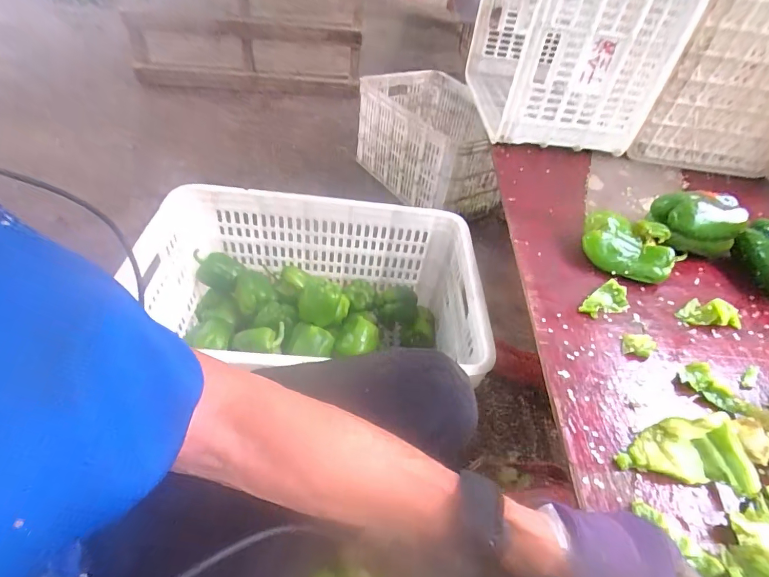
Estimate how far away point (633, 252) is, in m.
0.565
